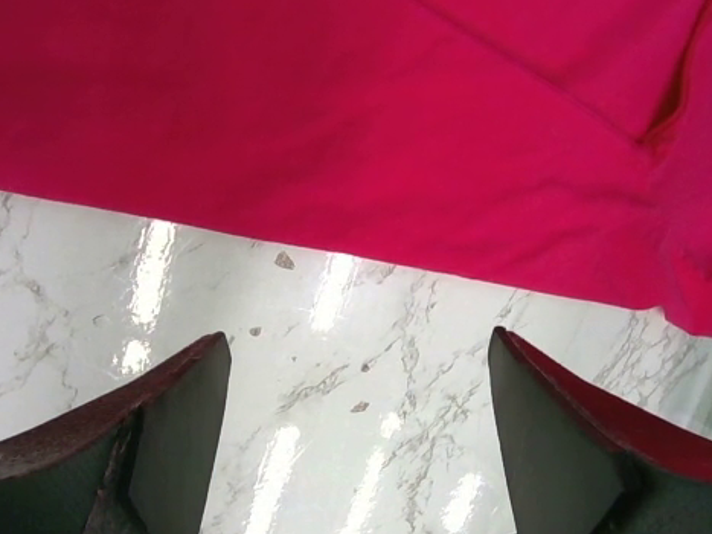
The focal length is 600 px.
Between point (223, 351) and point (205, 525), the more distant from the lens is point (205, 525).
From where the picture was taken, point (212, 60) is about 0.199 metres away.
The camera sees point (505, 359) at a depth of 0.126 metres.
